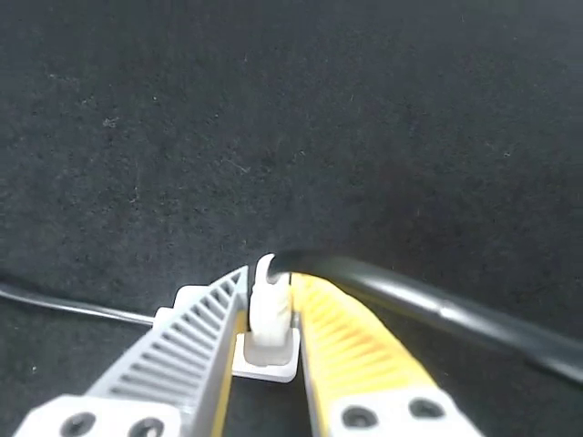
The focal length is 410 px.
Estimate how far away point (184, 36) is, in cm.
23.6
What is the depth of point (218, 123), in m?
0.213
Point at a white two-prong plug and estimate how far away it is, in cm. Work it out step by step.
Location: (270, 320)
Opposite edges: (249, 309), (290, 310)
Apparent size = sqrt((290 - 249)^2 + (310 - 309)^2) = 41 px
Actual size: about 1.2 cm
Depth = focal length * actual size / apparent size = 410 * 1.2 / 41 = 12.0 cm
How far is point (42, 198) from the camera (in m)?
0.183
